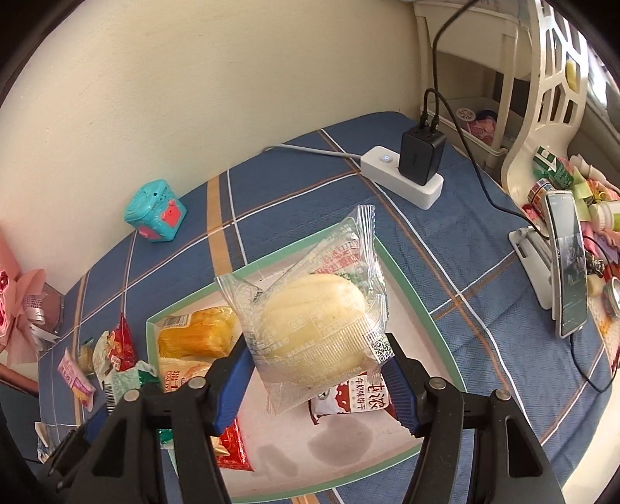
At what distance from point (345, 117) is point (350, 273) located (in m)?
0.439

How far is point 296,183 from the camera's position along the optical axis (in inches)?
13.18

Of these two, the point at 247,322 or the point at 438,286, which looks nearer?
the point at 247,322

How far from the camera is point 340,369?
0.314 feet

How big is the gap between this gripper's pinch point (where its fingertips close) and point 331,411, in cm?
8.5

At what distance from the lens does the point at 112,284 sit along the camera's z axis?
13.19 inches

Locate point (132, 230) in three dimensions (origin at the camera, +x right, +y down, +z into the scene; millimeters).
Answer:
(-390, -91, 396)

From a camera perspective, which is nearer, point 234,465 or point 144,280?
point 234,465

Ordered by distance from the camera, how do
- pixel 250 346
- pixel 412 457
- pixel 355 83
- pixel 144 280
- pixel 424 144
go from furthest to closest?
1. pixel 355 83
2. pixel 144 280
3. pixel 424 144
4. pixel 412 457
5. pixel 250 346

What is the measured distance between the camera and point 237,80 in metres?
0.280

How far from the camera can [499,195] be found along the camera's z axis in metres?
0.261

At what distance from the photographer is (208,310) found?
21.8 cm

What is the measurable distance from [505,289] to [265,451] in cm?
30.3

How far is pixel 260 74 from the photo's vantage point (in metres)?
0.286

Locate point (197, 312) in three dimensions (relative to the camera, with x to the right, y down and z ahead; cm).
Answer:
(-11.7, 3.9, 21.8)

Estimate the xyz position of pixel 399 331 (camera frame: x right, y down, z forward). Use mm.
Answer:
(81, 55, 212)

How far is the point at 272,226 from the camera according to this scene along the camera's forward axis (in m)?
0.302

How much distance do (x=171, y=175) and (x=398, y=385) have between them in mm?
469

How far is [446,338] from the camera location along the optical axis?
0.650 feet

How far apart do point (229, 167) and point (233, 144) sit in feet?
0.162

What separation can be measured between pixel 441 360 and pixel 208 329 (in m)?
0.215

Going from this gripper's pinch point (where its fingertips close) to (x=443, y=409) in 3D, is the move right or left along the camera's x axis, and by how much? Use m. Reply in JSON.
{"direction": "right", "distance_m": 0.040}

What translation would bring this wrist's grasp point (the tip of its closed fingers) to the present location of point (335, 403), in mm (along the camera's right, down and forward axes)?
(16, 68, 41)

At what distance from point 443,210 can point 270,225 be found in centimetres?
22.5

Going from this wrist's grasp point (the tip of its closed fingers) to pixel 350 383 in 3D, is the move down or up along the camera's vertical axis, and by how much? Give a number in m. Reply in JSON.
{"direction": "down", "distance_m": 0.052}

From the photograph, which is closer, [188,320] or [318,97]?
[188,320]

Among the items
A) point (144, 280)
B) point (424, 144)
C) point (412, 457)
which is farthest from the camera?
point (144, 280)
